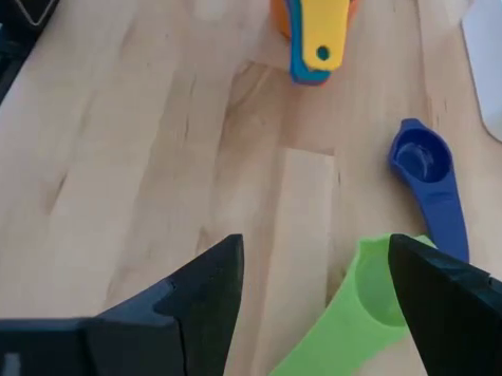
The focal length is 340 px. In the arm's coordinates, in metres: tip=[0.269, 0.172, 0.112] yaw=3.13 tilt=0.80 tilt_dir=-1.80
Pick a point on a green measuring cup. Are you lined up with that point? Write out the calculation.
Green measuring cup: pixel (360, 324)
Spot straight below the gripper: (262, 294)
Offset right in the image ≈ 0.059 m
Offset up in the image ≈ -0.019 m
Image right, in the arm's axes = (cos(yaw), sin(yaw)) = (cos(3.13), sin(3.13)) = (-1.000, 0.012)
Image up, in the arm's axes = (-sin(yaw), cos(yaw)) = (-0.012, -1.000)
Move = offset right × image right + offset up × image up = 0.059 × (-1.000, 0.012) + (-0.019) × (-0.012, -1.000) = (-0.059, 0.020) m
Goal = tip + move = (0.269, 0.172) + (-0.059, 0.020) = (0.210, 0.192) m
Length of the move = √((-0.059)² + 0.020²) = 0.062 m
Lined up (within 0.02 m)? 0.062 ≥ 0.02, so no
